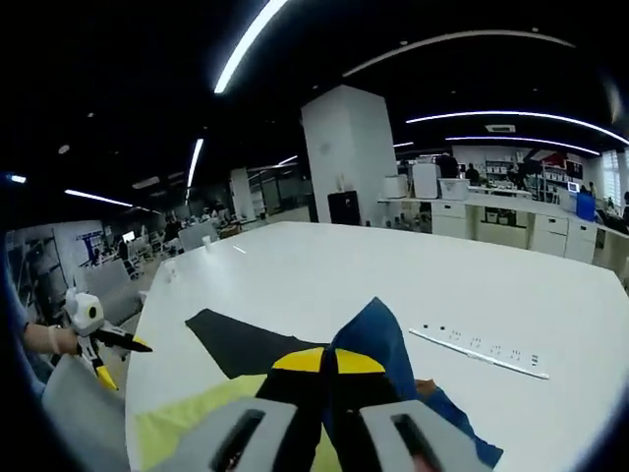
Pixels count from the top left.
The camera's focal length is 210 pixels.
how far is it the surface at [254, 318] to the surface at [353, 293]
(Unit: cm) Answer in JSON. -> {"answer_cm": 24.9}
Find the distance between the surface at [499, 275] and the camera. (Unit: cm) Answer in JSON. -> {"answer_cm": 41.6}
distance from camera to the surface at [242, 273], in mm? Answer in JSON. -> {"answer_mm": 735}
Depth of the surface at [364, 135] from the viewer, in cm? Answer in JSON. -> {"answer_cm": 250.8}
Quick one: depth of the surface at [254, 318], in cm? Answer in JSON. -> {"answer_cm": 45.8}
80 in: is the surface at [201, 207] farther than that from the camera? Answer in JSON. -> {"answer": true}
